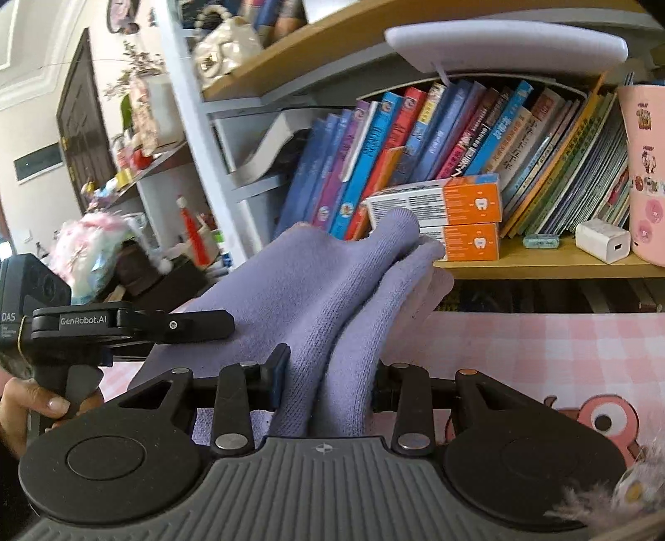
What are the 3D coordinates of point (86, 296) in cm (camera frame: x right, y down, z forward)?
(-47.5, 3.6, 49.3)

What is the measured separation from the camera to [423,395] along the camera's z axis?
3.09 inches

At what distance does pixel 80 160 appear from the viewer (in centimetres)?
156.7

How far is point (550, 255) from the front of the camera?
9.91 inches

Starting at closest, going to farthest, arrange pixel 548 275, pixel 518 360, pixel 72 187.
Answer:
pixel 518 360 < pixel 548 275 < pixel 72 187

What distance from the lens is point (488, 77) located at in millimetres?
245

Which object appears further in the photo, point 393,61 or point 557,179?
point 393,61

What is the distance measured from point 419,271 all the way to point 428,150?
24.7cm

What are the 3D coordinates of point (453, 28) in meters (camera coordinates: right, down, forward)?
(0.099, -0.187, 0.161)

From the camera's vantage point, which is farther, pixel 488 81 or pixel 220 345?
pixel 488 81

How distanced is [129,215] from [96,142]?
127.6cm

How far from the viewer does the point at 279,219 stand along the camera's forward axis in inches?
20.70

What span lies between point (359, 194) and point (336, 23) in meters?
0.224

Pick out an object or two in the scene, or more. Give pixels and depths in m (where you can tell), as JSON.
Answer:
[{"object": "fluffy tuft", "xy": [623, 495]}, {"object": "pink container", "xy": [646, 174]}, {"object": "checked desk", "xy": [540, 345], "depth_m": 0.208}, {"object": "white charger plug", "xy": [602, 241]}]

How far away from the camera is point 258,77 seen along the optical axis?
1.177ft

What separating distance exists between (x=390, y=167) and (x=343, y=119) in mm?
92

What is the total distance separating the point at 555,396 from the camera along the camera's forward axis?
0.521 ft

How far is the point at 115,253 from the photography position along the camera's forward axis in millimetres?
518
